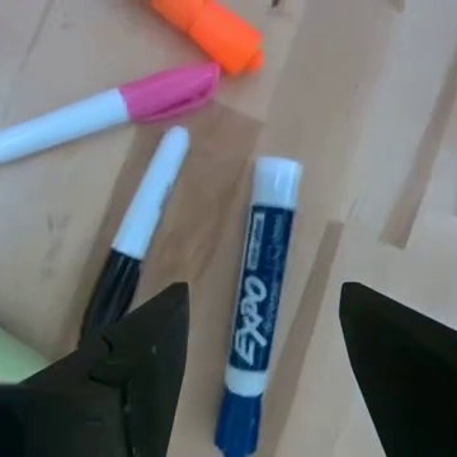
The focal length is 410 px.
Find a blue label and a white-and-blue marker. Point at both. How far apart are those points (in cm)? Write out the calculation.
Blue label: at (267, 239), depth ≈ 15.7 cm
White-and-blue marker: at (277, 172), depth ≈ 15.6 cm
Difference in the image plane ≈ 2.6 cm
Depth difference = 15.7 − 15.6 = 0.1 cm
Distance = √(difference in the image plane² + depth difference²) = √(2.6² + 0.1²) = 2.6 cm
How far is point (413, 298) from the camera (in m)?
0.20
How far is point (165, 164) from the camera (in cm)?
15.3
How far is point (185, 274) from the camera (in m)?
0.17
